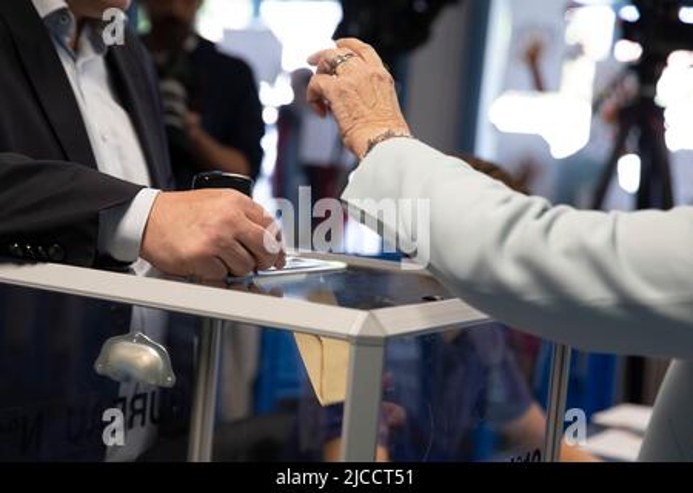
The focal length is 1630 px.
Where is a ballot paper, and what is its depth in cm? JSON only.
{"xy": [325, 359], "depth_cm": 122.2}
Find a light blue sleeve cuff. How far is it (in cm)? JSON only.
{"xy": [127, 227], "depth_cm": 143.9}
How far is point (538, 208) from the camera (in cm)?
120.5
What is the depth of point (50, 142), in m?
1.592
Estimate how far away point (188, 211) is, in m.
1.426
